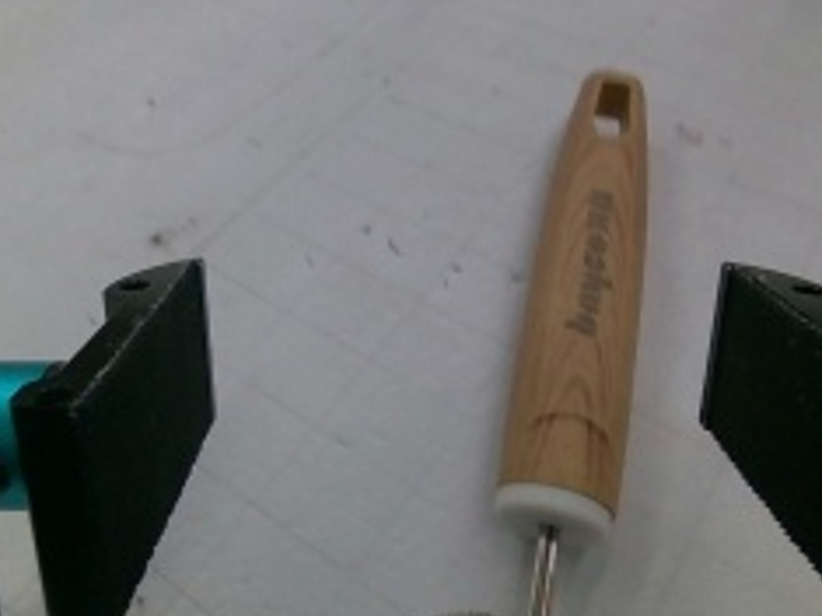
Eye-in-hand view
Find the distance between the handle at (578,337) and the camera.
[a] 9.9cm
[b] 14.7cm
[b] 14.7cm
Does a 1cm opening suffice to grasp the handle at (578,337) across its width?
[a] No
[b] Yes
[a] No
